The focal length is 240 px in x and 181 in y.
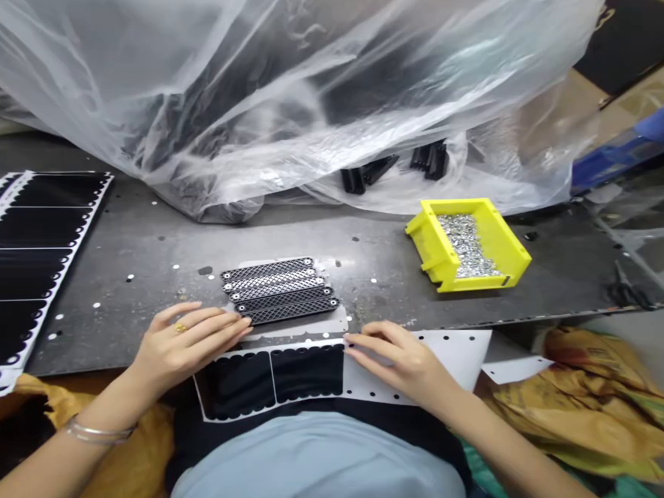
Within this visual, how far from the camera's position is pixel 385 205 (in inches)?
17.88

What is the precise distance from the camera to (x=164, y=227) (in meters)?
0.369

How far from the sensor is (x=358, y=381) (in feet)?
1.157

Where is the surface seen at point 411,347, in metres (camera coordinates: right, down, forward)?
(0.085, 0.145, 0.276)

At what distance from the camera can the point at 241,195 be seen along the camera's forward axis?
347 millimetres

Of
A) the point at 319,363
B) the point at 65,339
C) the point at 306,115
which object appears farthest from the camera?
the point at 319,363

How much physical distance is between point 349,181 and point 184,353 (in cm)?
41.9

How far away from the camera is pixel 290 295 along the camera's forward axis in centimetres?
31.4

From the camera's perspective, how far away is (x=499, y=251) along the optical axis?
15.81 inches

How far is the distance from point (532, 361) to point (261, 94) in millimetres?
867

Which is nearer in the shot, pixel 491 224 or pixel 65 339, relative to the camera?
pixel 65 339

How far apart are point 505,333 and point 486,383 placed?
19.0 cm

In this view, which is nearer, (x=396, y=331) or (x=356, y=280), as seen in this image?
(x=396, y=331)

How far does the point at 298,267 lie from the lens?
1.125 ft

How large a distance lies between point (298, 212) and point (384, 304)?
0.254m

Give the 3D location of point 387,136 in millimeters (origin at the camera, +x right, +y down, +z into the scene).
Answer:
(72, -202, 348)

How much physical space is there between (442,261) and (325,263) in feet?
0.552

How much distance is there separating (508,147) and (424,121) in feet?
1.056

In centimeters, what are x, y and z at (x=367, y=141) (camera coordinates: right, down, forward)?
(4.6, -19.8, 35.0)

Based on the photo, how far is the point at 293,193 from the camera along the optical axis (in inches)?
17.52

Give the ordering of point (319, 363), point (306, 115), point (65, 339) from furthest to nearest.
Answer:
point (319, 363) > point (306, 115) > point (65, 339)

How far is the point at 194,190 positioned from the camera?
346 millimetres

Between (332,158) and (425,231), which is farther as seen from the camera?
(425,231)
